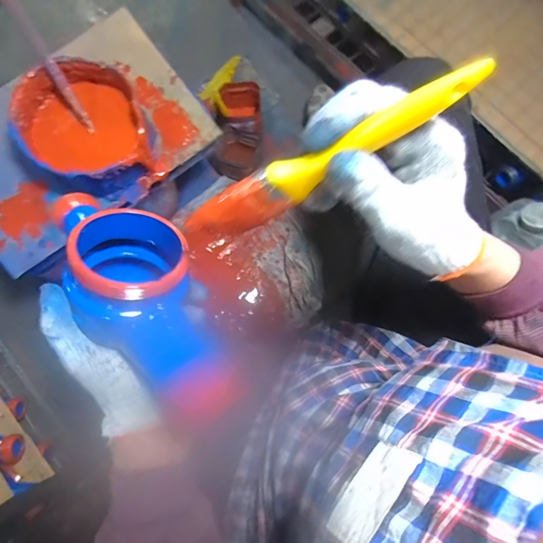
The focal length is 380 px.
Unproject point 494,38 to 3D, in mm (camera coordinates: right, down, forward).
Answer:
(429, -449, 726)

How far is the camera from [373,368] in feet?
1.267

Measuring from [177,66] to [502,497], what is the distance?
1.020 m

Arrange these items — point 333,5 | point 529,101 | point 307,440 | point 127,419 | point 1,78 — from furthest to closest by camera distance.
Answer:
point 1,78 > point 333,5 > point 529,101 > point 307,440 > point 127,419

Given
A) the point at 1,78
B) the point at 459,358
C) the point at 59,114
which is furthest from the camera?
the point at 1,78

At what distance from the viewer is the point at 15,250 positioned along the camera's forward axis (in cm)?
54.5

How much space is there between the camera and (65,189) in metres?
0.566

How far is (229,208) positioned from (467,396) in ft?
0.589

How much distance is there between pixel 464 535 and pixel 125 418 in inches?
9.13

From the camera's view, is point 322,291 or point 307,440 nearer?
point 307,440

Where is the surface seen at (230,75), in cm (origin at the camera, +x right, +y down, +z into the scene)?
(-9.1, -43.2, 82.9)

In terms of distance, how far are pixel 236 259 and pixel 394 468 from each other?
591mm

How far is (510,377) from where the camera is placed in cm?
21.6

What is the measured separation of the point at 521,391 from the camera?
0.210 metres

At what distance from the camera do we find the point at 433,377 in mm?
254

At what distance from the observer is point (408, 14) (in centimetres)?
66.4

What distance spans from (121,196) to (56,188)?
0.315 feet

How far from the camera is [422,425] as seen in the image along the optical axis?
8.79 inches

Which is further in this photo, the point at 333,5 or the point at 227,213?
the point at 333,5

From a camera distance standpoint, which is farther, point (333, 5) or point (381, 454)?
point (333, 5)

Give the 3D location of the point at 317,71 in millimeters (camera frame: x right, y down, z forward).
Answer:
(109, -474, 890)

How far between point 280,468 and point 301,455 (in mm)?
23

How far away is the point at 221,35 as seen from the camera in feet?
3.011
